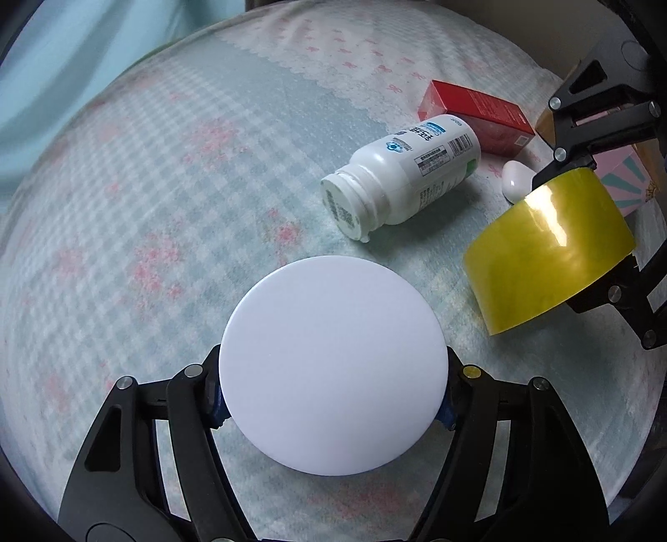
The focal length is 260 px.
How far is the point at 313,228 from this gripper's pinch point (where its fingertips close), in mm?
77

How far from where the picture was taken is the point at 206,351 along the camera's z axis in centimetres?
14.6

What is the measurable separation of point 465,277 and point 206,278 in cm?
18.3

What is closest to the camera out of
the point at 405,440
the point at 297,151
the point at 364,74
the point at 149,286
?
the point at 405,440

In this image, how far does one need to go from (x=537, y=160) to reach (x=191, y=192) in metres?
0.372

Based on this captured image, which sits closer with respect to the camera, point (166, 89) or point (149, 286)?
point (149, 286)

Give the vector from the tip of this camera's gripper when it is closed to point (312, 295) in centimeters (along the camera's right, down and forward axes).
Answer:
(-0.7, -2.3, -4.6)

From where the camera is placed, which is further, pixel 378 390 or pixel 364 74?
pixel 364 74

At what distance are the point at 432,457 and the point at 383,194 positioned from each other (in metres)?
0.171

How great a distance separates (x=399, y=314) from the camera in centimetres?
8.2

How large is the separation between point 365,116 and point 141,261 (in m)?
0.245

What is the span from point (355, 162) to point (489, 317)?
0.116 meters

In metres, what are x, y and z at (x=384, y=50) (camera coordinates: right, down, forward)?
(0.081, -0.334, 0.301)

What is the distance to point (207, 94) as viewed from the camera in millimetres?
251

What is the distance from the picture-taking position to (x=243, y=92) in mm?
248

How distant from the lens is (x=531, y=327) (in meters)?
0.153

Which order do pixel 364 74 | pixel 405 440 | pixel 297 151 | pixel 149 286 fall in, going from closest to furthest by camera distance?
pixel 405 440 < pixel 149 286 < pixel 297 151 < pixel 364 74

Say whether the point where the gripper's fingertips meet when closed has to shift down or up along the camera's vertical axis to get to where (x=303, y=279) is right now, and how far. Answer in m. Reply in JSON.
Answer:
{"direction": "up", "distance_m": 0.029}

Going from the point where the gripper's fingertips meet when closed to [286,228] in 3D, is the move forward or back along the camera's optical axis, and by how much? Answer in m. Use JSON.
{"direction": "forward", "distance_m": 0.049}

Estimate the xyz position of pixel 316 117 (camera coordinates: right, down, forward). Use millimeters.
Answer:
(-17, -142, 226)

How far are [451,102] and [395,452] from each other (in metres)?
0.236

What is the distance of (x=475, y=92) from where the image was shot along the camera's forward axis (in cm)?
18.0

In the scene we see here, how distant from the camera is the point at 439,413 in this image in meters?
0.073

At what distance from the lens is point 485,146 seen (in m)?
0.203

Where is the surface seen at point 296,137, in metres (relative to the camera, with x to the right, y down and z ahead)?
(-0.034, -0.113, 0.215)

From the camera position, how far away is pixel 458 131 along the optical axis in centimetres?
15.3
